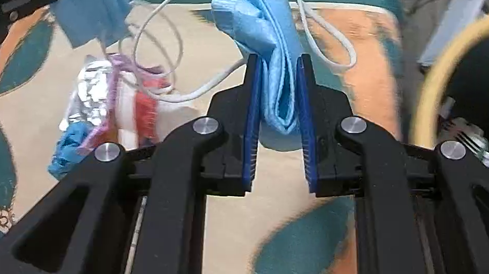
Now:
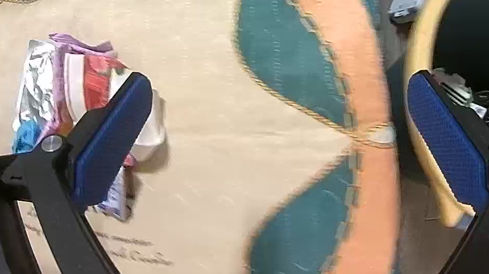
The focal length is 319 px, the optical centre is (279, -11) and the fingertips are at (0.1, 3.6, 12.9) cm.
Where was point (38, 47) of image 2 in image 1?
[93, 62]
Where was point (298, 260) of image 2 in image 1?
[297, 269]
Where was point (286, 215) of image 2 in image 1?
[293, 229]
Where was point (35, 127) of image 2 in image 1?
[84, 129]
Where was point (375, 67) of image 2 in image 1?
[390, 110]
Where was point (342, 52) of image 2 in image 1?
[360, 94]
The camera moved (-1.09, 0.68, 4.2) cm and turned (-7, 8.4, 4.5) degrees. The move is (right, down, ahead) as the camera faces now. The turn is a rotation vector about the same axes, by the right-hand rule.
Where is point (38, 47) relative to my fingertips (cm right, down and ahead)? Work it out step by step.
Match in image 1: (93, 62)
Lens distortion: too large to triangulate
Depth ≈ 24.3 cm
Right of the camera ≈ -23.7 cm
Down from the camera ≈ 5.7 cm
From the fingertips = (right, down, depth) - fingertips = (-23.7, 5.7, 24.3) - (0.1, 3.6, 12.9) = (-23.8, 2.1, 11.4) cm
Would the fingertips close on that exact spot? no
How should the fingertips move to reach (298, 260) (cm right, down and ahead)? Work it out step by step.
Match in image 1: (297, 269)
Lens distortion: too large to triangulate
Depth ≈ 16.5 cm
Right of the camera ≈ 1.3 cm
Down from the camera ≈ 19.3 cm
From the fingertips = (right, down, depth) - fingertips = (1.3, 19.3, 16.5) - (0.1, 3.6, 12.9) = (1.2, 15.7, 3.6) cm
Would the fingertips close on that exact spot? no
